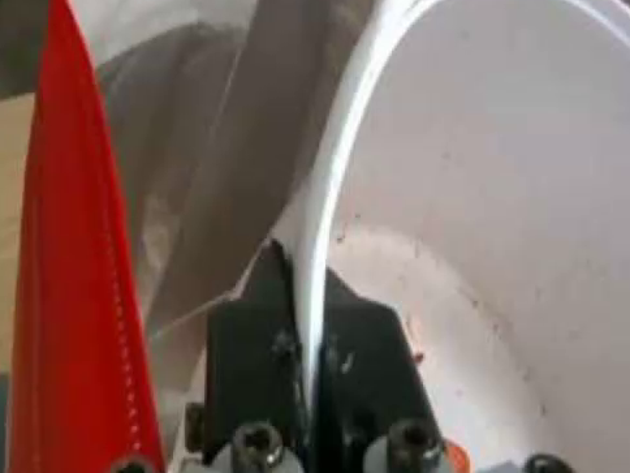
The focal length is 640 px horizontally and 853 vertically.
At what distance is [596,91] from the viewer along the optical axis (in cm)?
22.1

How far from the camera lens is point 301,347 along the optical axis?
115 millimetres

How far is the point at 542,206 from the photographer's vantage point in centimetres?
24.1

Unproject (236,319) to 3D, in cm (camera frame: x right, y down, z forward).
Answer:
(-1.5, 1.2, 11.9)

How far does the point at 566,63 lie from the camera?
214 mm

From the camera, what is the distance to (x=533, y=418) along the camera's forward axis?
24.8cm

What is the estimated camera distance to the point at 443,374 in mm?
233

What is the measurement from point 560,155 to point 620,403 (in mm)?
75

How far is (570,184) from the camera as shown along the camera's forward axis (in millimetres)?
237

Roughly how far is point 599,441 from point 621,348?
27mm

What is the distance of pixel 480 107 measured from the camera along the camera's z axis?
0.218 meters

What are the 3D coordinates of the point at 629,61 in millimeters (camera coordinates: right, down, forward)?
(97, -40, 216)

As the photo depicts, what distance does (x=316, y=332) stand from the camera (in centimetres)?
11.8

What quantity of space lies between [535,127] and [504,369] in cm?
6.9

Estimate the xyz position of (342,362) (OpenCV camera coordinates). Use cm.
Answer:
(0.4, 1.7, 11.1)

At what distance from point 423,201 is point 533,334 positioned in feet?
0.201
